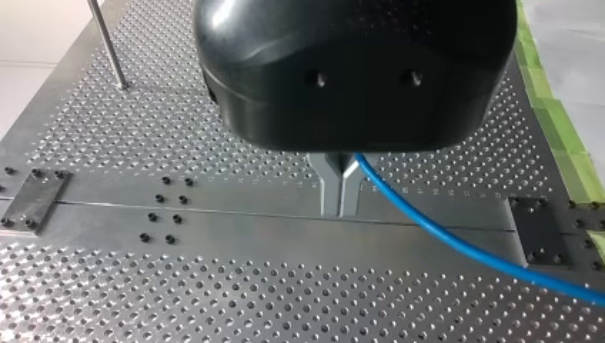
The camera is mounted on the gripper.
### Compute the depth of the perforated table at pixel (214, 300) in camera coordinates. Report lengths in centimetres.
47.0 centimetres

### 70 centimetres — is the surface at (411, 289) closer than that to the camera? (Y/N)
Y

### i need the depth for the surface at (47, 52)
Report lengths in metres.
1.810 metres

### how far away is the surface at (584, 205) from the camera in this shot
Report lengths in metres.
0.561 metres

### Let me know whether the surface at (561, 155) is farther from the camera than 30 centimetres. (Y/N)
Y

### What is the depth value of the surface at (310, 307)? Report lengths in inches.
18.4 inches

